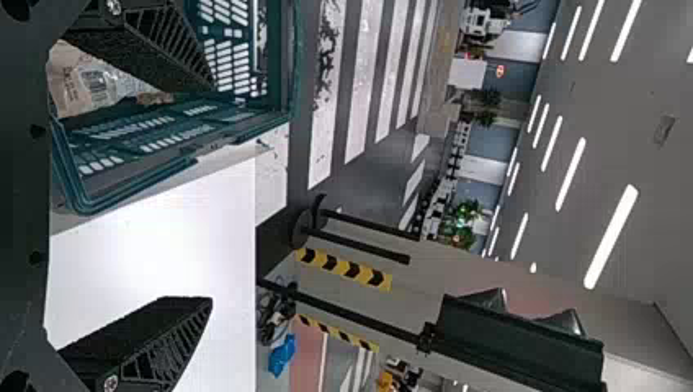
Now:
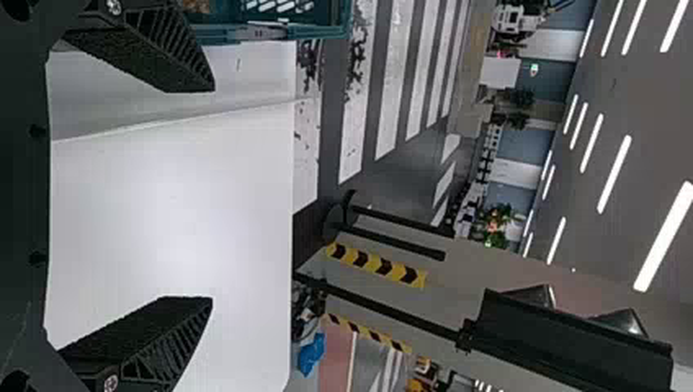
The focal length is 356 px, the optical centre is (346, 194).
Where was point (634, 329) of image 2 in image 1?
[575, 328]
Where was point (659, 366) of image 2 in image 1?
[592, 362]
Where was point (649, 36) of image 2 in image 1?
[603, 44]
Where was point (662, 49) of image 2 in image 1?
[613, 57]
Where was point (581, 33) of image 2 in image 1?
[544, 36]
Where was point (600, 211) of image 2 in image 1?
[558, 209]
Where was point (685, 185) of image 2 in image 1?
[628, 188]
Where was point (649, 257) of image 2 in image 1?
[598, 254]
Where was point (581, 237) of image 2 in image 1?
[541, 233]
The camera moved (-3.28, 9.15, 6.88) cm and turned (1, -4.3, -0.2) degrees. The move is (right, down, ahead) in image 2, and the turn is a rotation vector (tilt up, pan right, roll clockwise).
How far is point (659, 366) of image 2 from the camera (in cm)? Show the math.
In image 1: (592, 362)
Lens distortion: small
Without the rotation = (592, 362) rotated by (-1, 4.3, 0.2) degrees = (636, 381)
Shift in x = 636 - 659 = -23 px
Pixels from centre = 636 - 346 = 290 px
Depth = (focal length * move right - pixels from centre * move ahead) / shift = (356 * (-3.28) - 290 * 6.88) / (-23) = (-1167.68 - 1995.2) / (-23) = -3162.88 / (-23) = 137.5 cm
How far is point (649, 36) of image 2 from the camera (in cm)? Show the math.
In image 1: (603, 44)
Lens distortion: small
Without the rotation = (603, 44) rotated by (-1, 4.3, 0.2) degrees = (644, 44)
Shift in y = 44 - 36 = 8 px, too small to triangulate
Depth by eye ~ 550.9 cm
